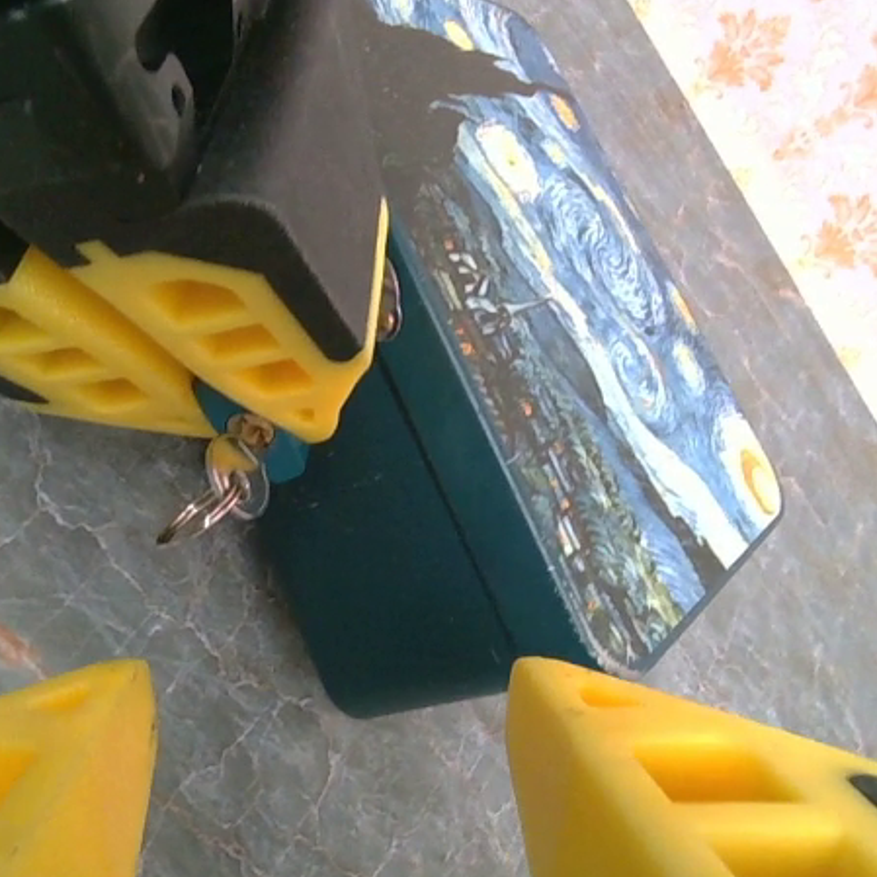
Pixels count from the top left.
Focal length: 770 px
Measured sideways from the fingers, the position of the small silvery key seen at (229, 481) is 0.7 inches left.
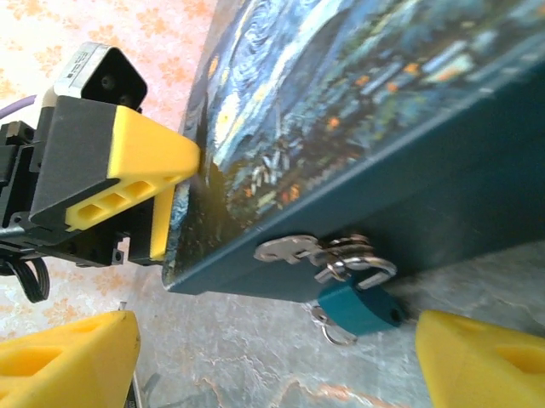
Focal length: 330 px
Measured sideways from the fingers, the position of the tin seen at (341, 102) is 0.5 inches right.
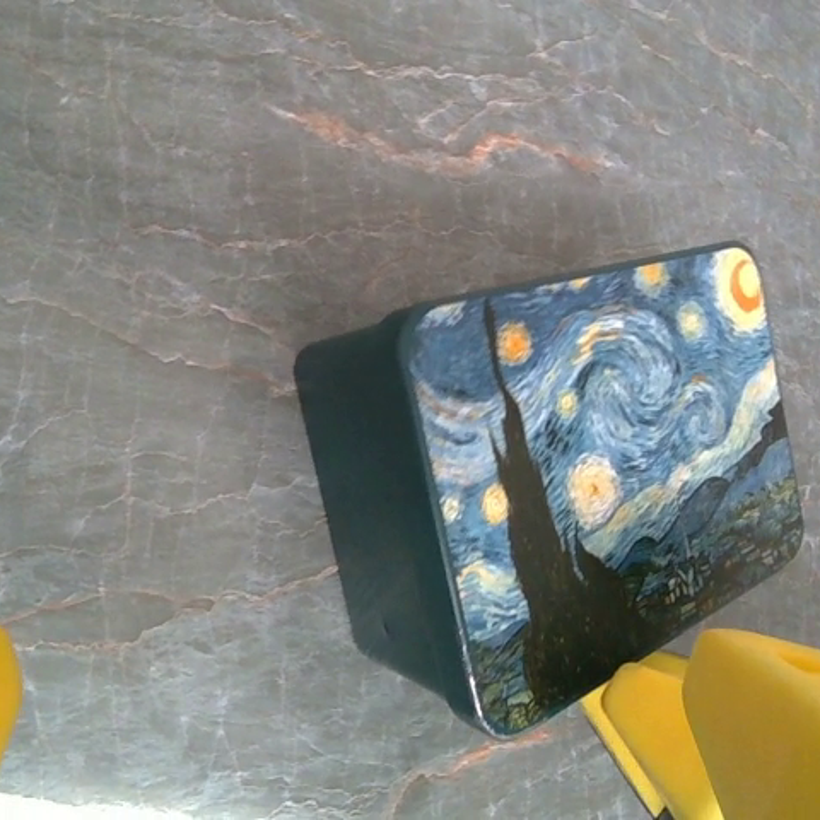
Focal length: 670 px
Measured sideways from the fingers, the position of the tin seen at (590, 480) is 2.9 inches right.
